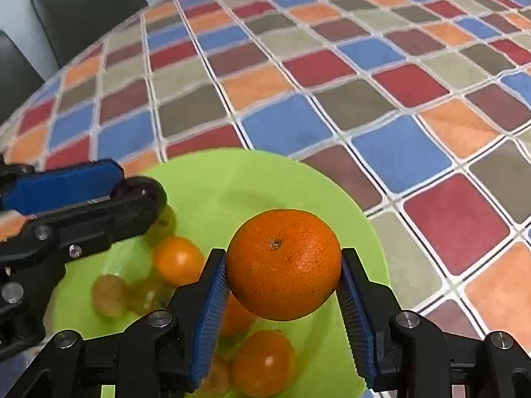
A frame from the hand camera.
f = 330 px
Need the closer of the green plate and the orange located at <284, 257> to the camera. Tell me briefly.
It looks like the orange is nearer.
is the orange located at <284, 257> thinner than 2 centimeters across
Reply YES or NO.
NO
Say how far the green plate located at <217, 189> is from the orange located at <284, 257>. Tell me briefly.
14.5 centimeters
